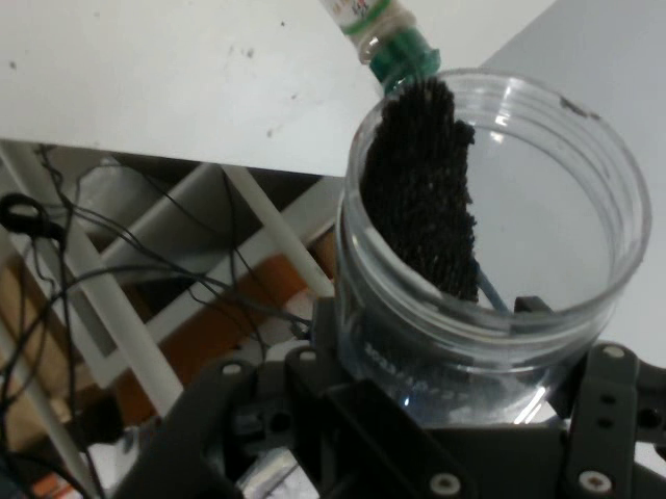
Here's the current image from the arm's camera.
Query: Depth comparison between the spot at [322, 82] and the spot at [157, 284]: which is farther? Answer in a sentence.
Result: The spot at [157, 284] is deeper.
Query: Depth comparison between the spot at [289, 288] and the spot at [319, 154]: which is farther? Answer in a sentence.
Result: The spot at [289, 288] is deeper.
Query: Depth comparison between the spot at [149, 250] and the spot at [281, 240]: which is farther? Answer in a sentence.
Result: The spot at [149, 250] is deeper.
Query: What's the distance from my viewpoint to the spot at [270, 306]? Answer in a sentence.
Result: It's roughly 128 centimeters from the lens.
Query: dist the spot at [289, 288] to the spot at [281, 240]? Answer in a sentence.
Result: I'd say 12 centimeters.
